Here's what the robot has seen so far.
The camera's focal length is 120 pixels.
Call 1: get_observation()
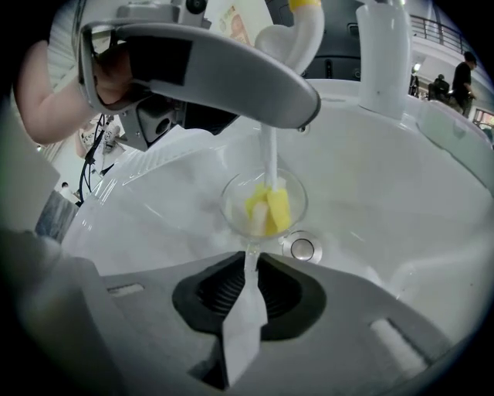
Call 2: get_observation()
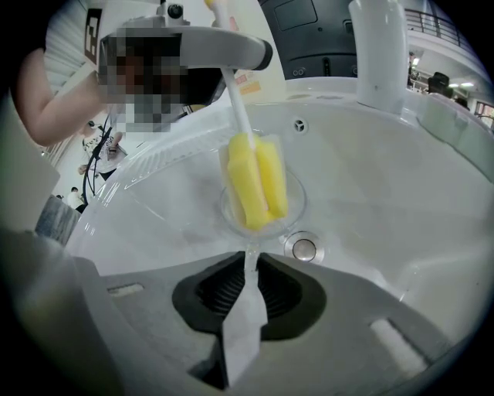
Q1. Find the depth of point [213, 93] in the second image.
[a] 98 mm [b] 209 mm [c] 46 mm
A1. [a] 98 mm

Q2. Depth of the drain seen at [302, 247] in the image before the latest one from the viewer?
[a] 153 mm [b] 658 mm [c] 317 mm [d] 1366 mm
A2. [a] 153 mm

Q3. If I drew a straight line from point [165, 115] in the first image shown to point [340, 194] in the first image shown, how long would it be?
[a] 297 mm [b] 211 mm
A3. [b] 211 mm

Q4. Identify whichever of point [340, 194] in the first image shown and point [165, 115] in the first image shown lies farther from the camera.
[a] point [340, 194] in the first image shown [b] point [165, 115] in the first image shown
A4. [a] point [340, 194] in the first image shown

